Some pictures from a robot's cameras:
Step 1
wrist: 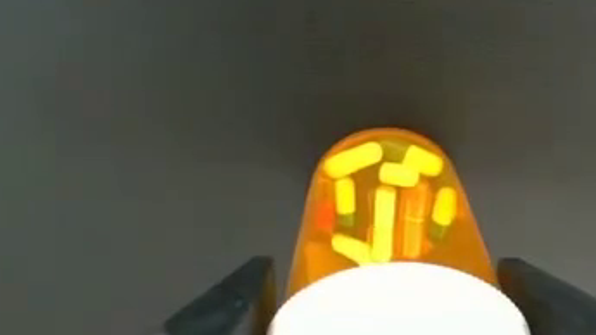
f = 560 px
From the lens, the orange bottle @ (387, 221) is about one hundred four millimetres away.
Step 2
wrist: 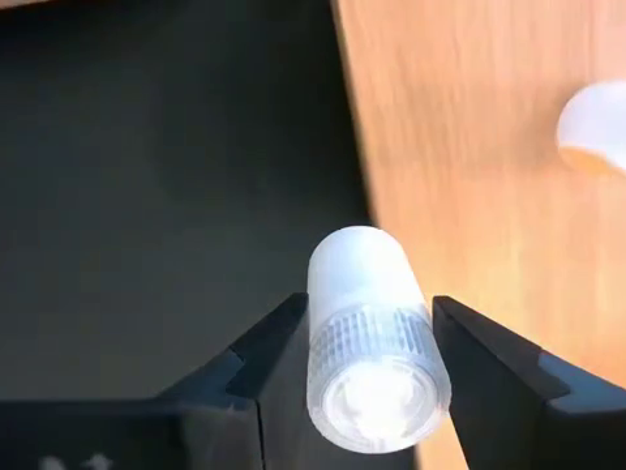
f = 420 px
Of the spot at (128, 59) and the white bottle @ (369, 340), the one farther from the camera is the spot at (128, 59).
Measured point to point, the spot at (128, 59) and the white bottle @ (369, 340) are one hundred seventy-five millimetres apart.
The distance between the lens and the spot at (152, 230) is two hundred eighteen millimetres.
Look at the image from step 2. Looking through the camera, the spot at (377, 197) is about one hundred sixty-four millimetres away.
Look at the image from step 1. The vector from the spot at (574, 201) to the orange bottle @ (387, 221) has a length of sixty-nine millimetres.
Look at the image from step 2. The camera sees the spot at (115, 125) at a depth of two hundred one millimetres.
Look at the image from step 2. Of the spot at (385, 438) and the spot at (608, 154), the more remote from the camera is the spot at (608, 154).
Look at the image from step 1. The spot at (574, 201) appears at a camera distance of one hundred forty-four millimetres.
